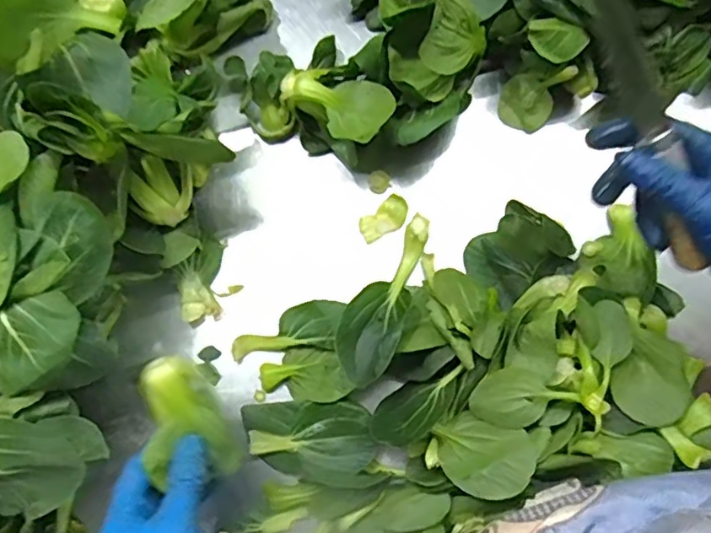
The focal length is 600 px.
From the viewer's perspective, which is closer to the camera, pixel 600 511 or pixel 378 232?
pixel 600 511

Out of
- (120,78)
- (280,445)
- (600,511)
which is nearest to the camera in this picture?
(600,511)

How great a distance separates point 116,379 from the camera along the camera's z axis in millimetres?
446

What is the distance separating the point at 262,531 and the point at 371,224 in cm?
24.0

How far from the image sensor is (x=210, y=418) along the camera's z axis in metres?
0.36

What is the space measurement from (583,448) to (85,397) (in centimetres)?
35.5

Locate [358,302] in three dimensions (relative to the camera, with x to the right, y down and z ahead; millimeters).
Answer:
(2, 27, 446)

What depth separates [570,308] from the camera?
425 mm

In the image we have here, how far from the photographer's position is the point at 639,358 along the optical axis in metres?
0.42

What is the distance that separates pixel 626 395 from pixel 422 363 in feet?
0.47

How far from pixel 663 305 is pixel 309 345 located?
266 mm

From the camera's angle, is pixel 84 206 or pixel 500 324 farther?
pixel 500 324

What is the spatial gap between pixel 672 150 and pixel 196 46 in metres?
0.36

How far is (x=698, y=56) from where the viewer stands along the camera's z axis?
46.2cm

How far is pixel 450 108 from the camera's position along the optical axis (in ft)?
1.48

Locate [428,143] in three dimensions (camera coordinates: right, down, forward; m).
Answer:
(0.057, -0.096, 0.469)

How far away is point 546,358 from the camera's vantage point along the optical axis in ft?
1.35

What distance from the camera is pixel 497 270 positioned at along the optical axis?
0.45 metres

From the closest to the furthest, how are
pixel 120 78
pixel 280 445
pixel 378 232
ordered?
1. pixel 120 78
2. pixel 280 445
3. pixel 378 232

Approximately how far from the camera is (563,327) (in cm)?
43.3

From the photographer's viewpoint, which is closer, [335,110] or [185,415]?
[185,415]

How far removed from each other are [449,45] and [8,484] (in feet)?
1.31

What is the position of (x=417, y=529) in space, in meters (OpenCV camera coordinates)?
(0.042, 0.177, 0.405)
